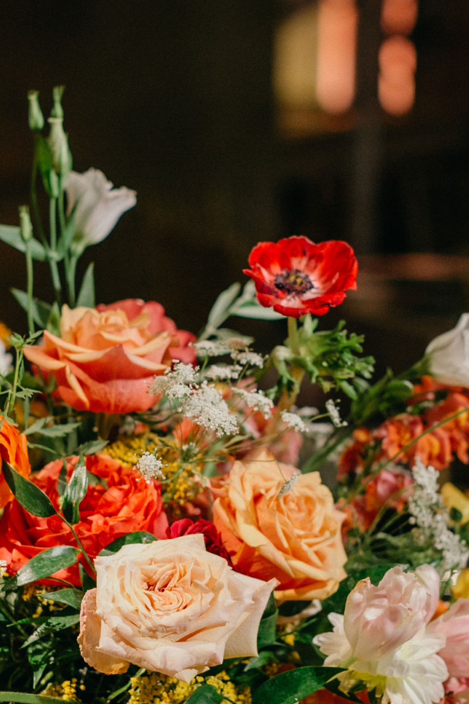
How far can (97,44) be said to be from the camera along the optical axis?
4.24 meters

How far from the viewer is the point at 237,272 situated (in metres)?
2.83

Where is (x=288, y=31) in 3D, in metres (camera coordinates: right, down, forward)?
(0.35, -2.07, 7.79)

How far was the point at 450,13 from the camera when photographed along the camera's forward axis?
8.09 m

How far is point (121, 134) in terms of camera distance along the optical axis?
4365 mm

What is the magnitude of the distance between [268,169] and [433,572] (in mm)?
4231

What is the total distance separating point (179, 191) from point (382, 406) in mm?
3653

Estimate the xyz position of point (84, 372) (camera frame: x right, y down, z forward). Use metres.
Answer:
(-0.11, 0.02, 0.86)

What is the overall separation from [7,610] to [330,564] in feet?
0.74

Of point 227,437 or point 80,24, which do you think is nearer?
point 227,437

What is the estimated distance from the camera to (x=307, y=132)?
20.5 feet

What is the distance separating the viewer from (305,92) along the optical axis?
8.07 m

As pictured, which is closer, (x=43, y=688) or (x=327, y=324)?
(x=43, y=688)

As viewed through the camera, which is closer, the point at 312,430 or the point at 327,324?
the point at 312,430

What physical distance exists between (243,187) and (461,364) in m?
3.96

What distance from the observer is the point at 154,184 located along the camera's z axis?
4.50 m

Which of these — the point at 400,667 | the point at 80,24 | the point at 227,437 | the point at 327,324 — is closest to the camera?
the point at 400,667

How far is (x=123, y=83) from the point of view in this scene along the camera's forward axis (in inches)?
171

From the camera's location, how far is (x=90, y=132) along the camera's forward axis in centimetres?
426

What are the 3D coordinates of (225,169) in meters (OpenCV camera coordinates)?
(-0.03, -0.72, 4.73)

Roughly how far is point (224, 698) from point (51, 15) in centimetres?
363

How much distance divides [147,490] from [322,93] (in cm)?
753

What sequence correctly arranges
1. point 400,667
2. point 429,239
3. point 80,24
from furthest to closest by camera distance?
point 429,239 → point 80,24 → point 400,667
